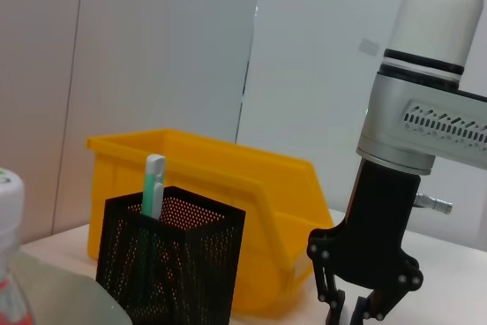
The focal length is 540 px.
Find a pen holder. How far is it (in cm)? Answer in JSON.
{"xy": [169, 268], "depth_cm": 33.6}
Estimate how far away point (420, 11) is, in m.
0.357
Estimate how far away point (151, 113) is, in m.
0.691
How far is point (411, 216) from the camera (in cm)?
81.8
